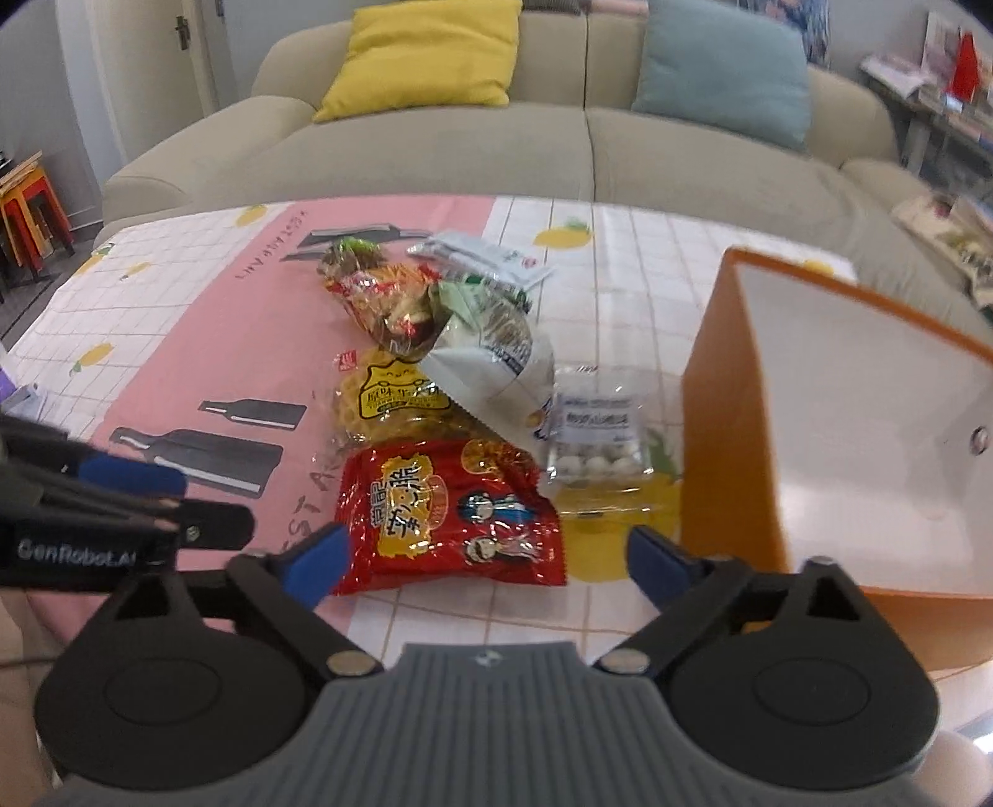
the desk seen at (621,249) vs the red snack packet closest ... the red snack packet
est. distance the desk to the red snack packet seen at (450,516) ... 14.1 in
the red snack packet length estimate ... 4.7 in
